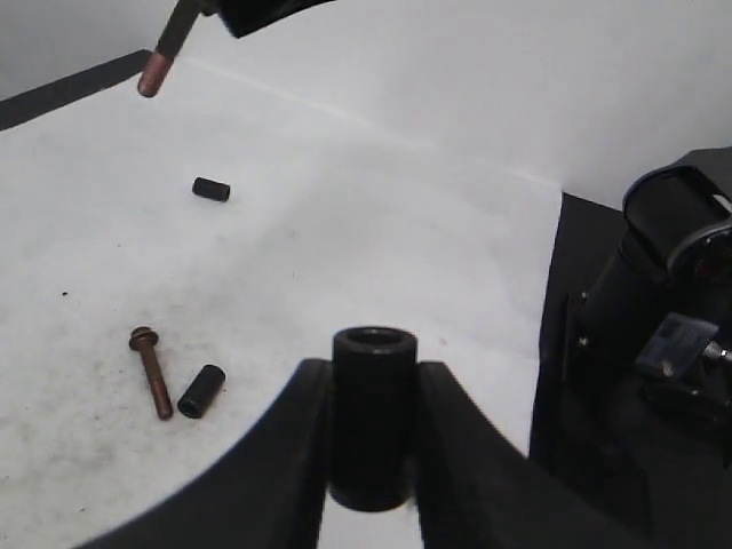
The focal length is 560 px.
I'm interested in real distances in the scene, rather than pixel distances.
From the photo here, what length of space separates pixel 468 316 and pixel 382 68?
15.22 inches

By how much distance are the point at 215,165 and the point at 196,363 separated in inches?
11.34

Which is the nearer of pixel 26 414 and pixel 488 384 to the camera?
pixel 26 414

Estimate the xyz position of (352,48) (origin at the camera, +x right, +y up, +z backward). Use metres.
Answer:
(-0.018, 0.263, -0.738)

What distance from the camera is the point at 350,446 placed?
10.8cm

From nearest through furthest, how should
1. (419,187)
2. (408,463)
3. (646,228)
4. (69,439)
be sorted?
(408,463)
(69,439)
(646,228)
(419,187)

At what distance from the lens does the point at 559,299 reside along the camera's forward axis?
1.799 feet

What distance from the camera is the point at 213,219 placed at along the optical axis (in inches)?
21.57

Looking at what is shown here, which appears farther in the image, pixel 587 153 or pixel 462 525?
pixel 587 153

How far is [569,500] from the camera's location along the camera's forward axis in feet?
0.229

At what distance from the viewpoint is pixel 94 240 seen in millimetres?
493

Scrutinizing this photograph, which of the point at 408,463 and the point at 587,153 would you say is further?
the point at 587,153

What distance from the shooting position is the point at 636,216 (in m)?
0.446

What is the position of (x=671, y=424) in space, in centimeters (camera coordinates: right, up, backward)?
(23.4, -13.4, -43.7)

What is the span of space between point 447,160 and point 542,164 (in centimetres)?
12.3

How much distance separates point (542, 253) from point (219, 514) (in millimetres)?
582

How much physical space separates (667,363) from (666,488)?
0.118 metres

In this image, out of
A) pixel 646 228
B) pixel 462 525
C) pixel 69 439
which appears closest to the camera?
pixel 462 525

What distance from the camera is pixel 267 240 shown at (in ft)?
1.760

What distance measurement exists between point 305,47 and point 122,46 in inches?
11.83

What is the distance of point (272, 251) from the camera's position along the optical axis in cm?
52.6

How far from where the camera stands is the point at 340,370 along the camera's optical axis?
0.109 metres

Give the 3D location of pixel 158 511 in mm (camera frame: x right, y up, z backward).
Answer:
(-23, -30, -64)
